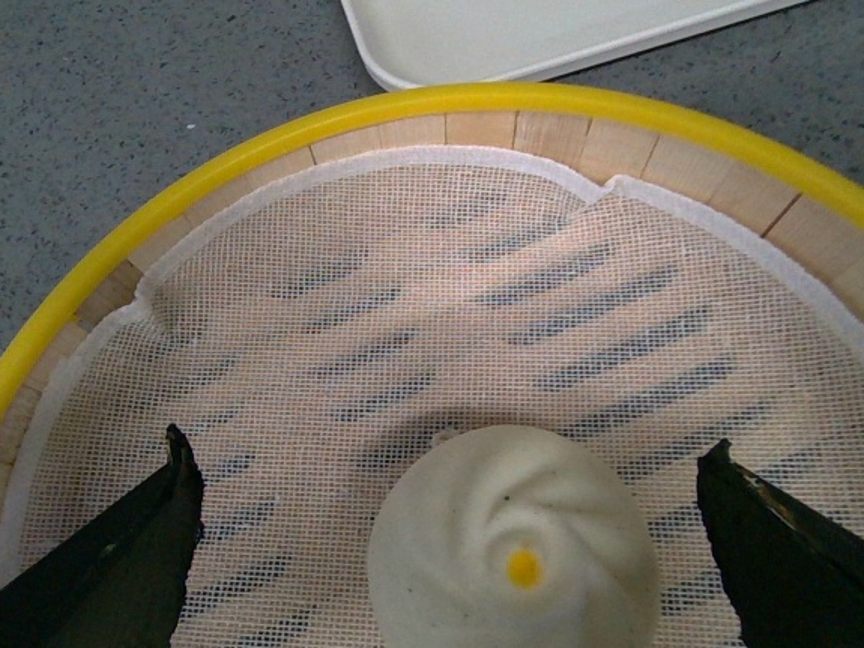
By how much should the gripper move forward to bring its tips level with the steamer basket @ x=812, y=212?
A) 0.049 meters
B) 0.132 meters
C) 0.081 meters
A
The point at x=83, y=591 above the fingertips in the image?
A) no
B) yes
A
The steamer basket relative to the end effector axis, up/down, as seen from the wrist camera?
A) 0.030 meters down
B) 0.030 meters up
B
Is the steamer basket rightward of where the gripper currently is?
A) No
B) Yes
B
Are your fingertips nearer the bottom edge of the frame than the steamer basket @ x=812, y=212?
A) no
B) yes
B
